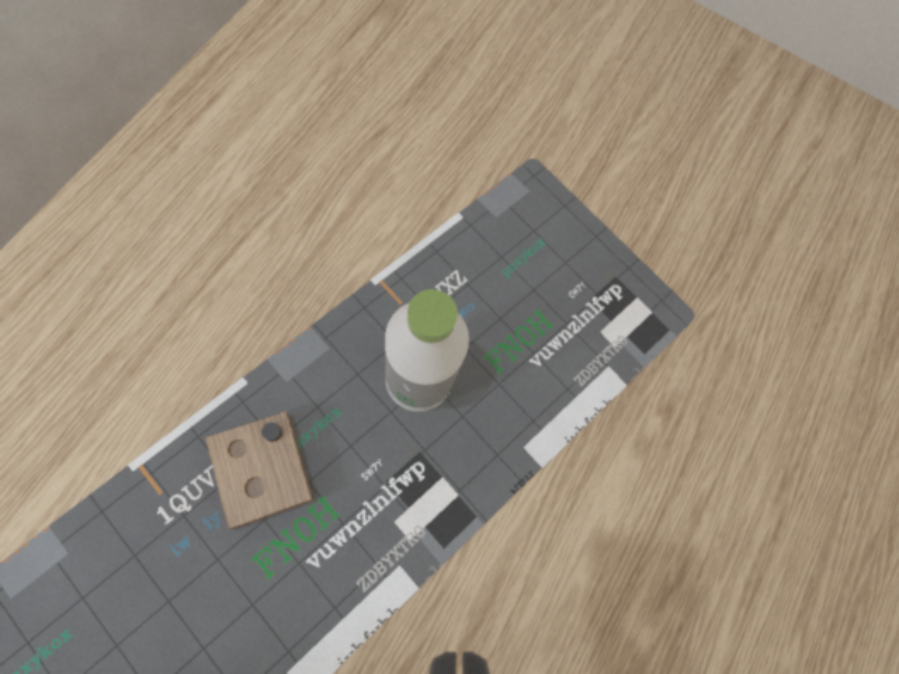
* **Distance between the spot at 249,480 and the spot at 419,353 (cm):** 18.7
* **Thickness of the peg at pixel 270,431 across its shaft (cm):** 1.4
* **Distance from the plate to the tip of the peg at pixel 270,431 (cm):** 0.9
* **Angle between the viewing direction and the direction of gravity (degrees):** 19
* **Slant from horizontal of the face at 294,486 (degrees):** 0
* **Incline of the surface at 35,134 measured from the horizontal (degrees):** 90
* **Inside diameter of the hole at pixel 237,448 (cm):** 1.4
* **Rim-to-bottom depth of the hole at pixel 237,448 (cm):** 0.6
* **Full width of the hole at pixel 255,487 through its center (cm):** 1.6
